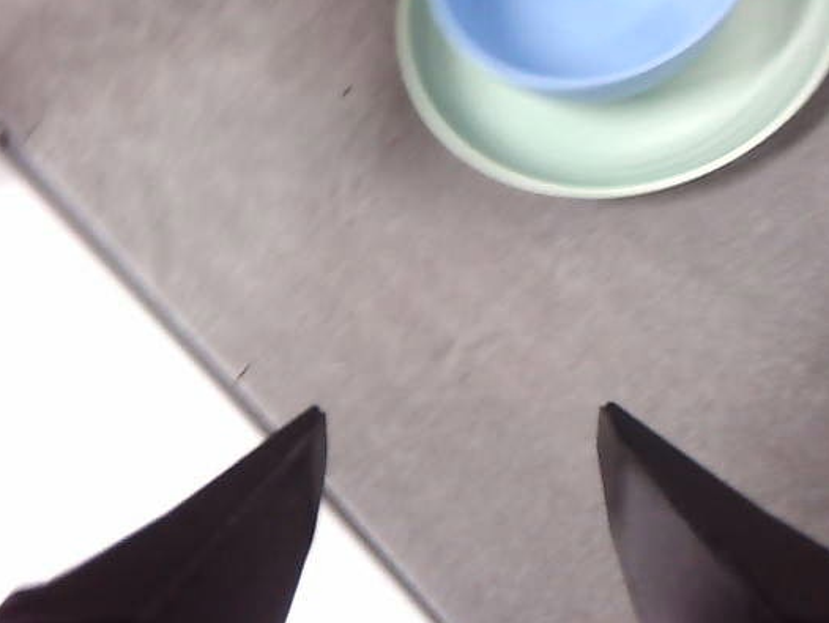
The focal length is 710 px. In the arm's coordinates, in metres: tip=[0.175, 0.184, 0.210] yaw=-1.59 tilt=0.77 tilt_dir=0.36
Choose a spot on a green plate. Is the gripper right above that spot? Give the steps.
Green plate: at (538, 142)
Where the gripper would land: (609, 476)
Gap right in the image ~ -0.023 m
Gap up in the image ~ 0.151 m
Image right, in the arm's axes = (cos(yaw), sin(yaw)) = (cos(-1.59), sin(-1.59)) = (-0.019, -1.000)
Image up, in the arm's axes = (-sin(yaw), cos(yaw)) = (1.000, -0.019)
Move = gap right * image right + gap up * image up = -0.023 * (-0.019, -1.000) + 0.151 * (1.000, -0.019) = (0.151, 0.020) m
Target = tip + move = (0.175, 0.184) + (0.151, 0.020) = (0.326, 0.204) m
Length of the move = sqrt(0.151**2 + 0.020**2) = 0.152 m
Lined up (within 0.02 m)? 0.152 >= 0.02, so no
